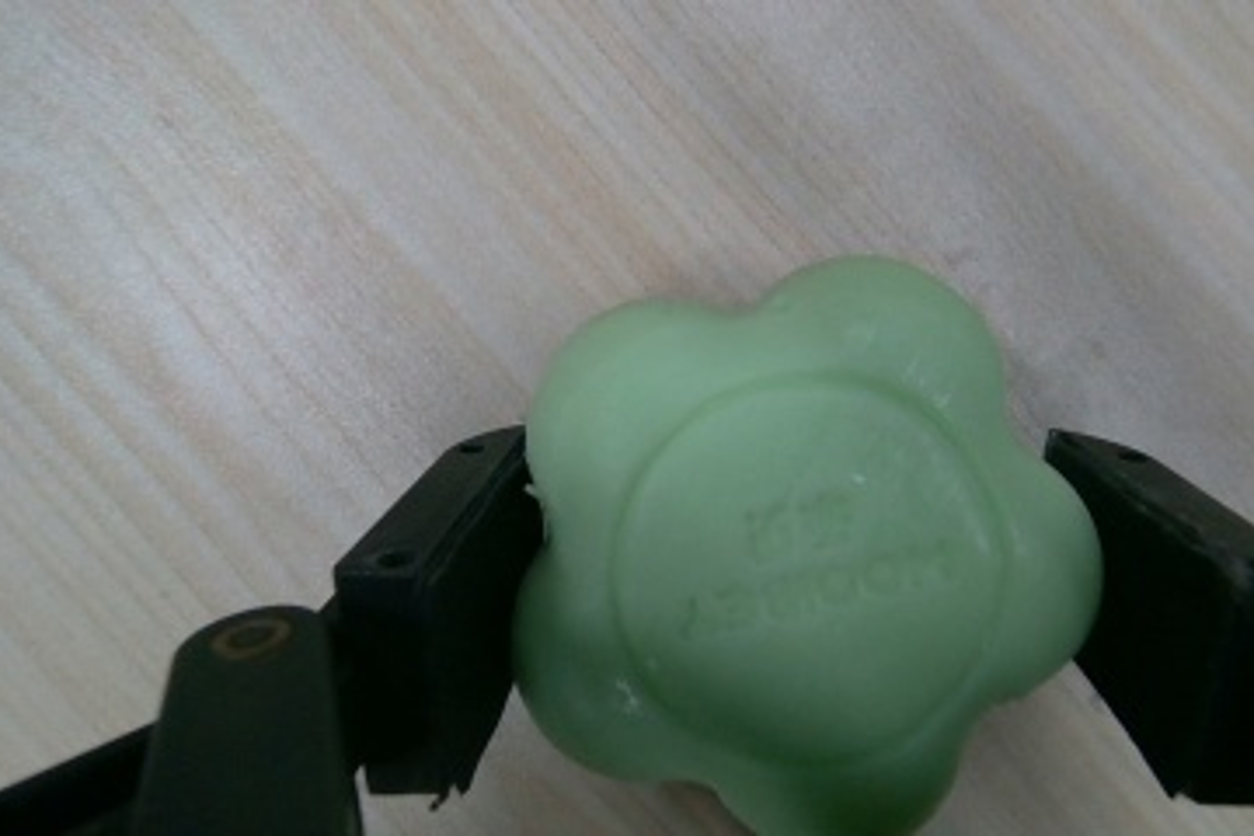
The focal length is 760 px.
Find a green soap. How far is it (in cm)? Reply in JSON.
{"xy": [813, 579], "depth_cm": 6.6}
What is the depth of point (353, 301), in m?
0.105
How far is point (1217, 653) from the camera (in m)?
0.066
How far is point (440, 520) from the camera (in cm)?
7.1
